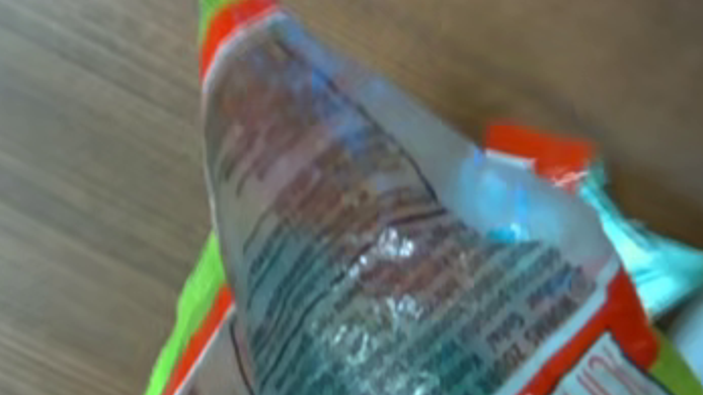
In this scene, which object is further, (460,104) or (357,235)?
(460,104)

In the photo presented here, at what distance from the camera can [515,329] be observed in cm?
7.6

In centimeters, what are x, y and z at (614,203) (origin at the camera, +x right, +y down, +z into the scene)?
(10.5, 0.3, 27.2)

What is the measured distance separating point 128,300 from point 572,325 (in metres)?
0.232

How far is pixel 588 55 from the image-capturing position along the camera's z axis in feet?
0.866

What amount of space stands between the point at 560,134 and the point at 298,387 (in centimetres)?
21.6

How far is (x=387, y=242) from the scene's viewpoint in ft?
0.268

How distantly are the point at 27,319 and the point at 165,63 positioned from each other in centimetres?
12.5

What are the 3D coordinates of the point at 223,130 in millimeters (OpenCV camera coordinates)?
(-19, -10, 98)

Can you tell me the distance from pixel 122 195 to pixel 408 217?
208mm

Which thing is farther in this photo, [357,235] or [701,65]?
[701,65]

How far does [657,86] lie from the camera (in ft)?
0.875

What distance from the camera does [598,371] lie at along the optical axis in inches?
2.90

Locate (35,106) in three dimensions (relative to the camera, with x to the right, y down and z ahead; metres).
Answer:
(-0.127, -0.037, 0.257)

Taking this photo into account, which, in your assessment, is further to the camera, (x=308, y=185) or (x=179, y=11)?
(x=179, y=11)

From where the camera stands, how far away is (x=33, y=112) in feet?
0.846

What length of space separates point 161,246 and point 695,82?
223mm

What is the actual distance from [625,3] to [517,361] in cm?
22.5

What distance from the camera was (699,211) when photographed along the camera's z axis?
27.5 cm

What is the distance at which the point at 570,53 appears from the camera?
26.4cm

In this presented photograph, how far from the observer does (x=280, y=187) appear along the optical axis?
0.090m
